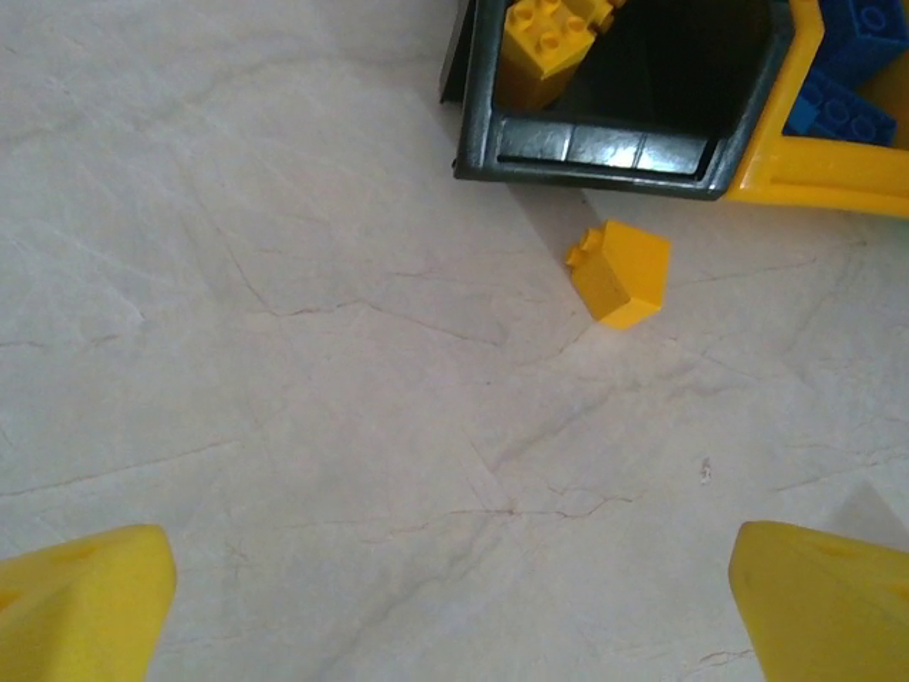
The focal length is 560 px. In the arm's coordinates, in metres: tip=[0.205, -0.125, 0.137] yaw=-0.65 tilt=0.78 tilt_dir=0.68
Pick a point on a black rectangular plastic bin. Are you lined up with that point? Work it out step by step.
Black rectangular plastic bin: pixel (597, 149)
Going straight down, the gripper lands at: (374, 532)
Error right in the image ≈ 0.080 m
Error up in the image ≈ 0.145 m
Image right, in the arm's axes = (cos(yaw), sin(yaw)) = (cos(-0.65), sin(-0.65)) = (0.796, -0.605)
Image up, in the arm's axes = (-sin(yaw), cos(yaw)) = (0.605, 0.796)
Move = error right × image right + error up × image up = 0.080 × (0.796, -0.605) + 0.145 × (0.605, 0.796) = (0.151, 0.067) m
New position = tip + move = (0.205, -0.125) + (0.151, 0.067) = (0.356, -0.058) m
Length of the move = √(0.151² + 0.067²) = 0.165 m
Lined up (within 0.02 m)? 0.165 ≥ 0.02, so no
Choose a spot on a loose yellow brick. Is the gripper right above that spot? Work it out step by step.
Loose yellow brick: pixel (621, 269)
Going straight down, the gripper lands at: (374, 532)
Error right in the image ≈ 0.090 m
Error up in the image ≈ 0.098 m
Image right, in the arm's axes = (cos(yaw), sin(yaw)) = (cos(-0.65), sin(-0.65)) = (0.796, -0.605)
Image up, in the arm's axes = (-sin(yaw), cos(yaw)) = (0.605, 0.796)
Move = error right × image right + error up × image up = 0.090 × (0.796, -0.605) + 0.098 × (0.605, 0.796) = (0.131, 0.024) m
New position = tip + move = (0.205, -0.125) + (0.131, 0.024) = (0.336, -0.101) m
Length of the move = √(0.131² + 0.024²) = 0.133 m
Lined up (within 0.02 m)? 0.133 ≥ 0.02, so no
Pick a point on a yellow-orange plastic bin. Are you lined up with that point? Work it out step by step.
Yellow-orange plastic bin: pixel (838, 185)
Going straight down, the gripper lands at: (374, 532)
Error right in the image ≈ 0.197 m
Error up in the image ≈ 0.144 m
Image right, in the arm's axes = (cos(yaw), sin(yaw)) = (cos(-0.65), sin(-0.65)) = (0.796, -0.605)
Image up, in the arm's axes = (-sin(yaw), cos(yaw)) = (0.605, 0.796)
Move = error right × image right + error up × image up = 0.197 × (0.796, -0.605) + 0.144 × (0.605, 0.796) = (0.244, -0.005) m
New position = tip + move = (0.205, -0.125) + (0.244, -0.005) = (0.449, -0.130) m
Length of the move = √(0.244² + (-0.005)²) = 0.244 m
Lined up (within 0.02 m)? 0.244 ≥ 0.02, so no
